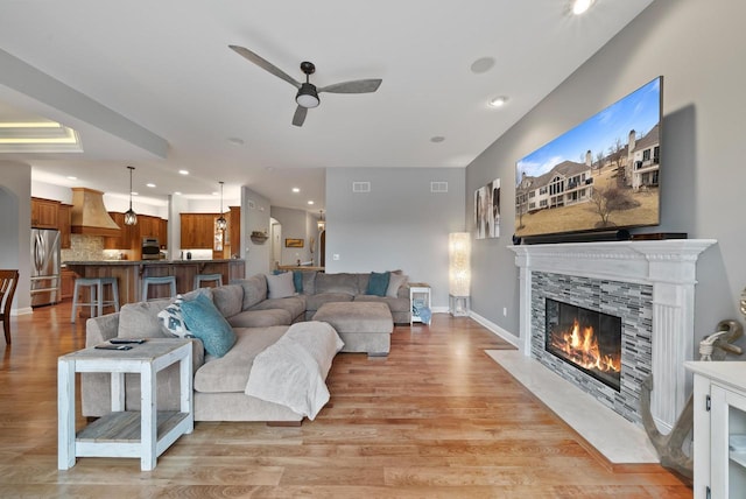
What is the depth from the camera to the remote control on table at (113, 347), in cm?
174.2
